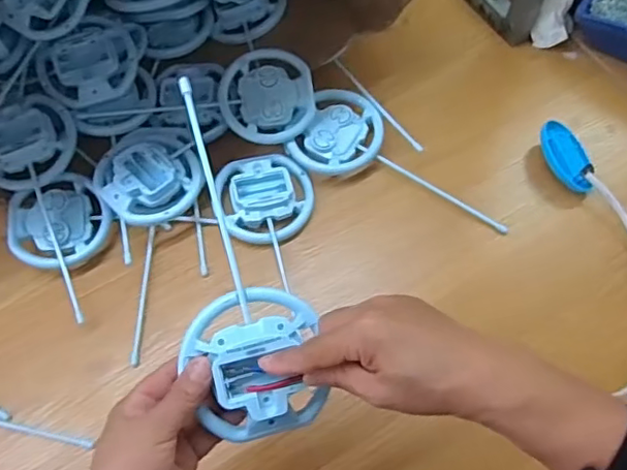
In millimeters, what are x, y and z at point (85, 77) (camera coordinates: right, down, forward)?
(-245, -168, 635)

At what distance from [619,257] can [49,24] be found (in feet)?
2.086

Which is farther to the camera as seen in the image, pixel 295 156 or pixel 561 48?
pixel 561 48

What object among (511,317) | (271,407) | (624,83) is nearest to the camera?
(271,407)

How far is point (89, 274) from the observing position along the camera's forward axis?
61.0cm

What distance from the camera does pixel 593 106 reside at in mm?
689

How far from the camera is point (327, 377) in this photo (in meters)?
0.381

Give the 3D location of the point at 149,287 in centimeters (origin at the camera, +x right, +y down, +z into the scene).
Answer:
(-16.9, 5.4, 61.0)

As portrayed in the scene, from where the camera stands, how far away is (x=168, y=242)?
24.82 inches

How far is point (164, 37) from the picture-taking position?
71.6cm

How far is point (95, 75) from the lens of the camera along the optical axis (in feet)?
2.081

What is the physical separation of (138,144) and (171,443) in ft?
1.124

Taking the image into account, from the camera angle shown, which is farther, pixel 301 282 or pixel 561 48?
pixel 561 48

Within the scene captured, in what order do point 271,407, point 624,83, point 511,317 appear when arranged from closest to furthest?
point 271,407
point 511,317
point 624,83

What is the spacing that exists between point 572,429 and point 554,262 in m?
0.302

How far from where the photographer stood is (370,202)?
25.16 inches

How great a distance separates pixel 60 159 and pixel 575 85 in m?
0.587

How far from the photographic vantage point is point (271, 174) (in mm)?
626

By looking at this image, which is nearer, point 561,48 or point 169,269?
point 169,269

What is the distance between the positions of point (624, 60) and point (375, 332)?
1.720 feet

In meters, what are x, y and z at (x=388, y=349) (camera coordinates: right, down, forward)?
(0.043, 0.066, 0.345)

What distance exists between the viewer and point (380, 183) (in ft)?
2.114

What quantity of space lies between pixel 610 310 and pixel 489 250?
0.124 m
